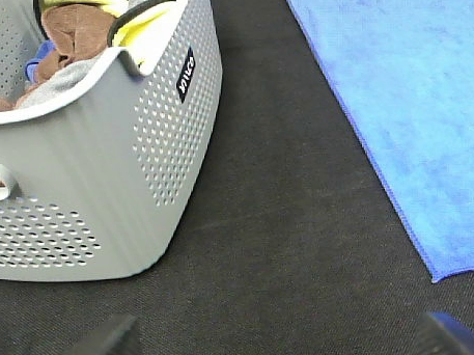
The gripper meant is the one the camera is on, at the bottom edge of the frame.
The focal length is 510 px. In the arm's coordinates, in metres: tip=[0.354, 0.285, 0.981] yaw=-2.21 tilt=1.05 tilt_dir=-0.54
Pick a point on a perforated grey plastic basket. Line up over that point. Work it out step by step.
Perforated grey plastic basket: at (103, 197)
Going straight down, the gripper lands: below the image
Gap right in the image ≈ -0.147 m
Gap up in the image ≈ 0.190 m
Image right, in the arm's axes = (cos(yaw), sin(yaw)) = (cos(-2.21), sin(-2.21)) = (-0.597, -0.803)
Image up, in the arm's axes = (-sin(yaw), cos(yaw)) = (0.803, -0.597)
Move = gap right × image right + gap up × image up = -0.147 × (-0.597, -0.803) + 0.190 × (0.803, -0.597) = (0.240, 0.005) m
Target = tip + move = (0.354, 0.285) + (0.240, 0.005) = (0.594, 0.290) m
Length of the move = √(0.240² + 0.005²) = 0.240 m
Lined up already (within 0.02 m)? 0.240 ≥ 0.02, so no
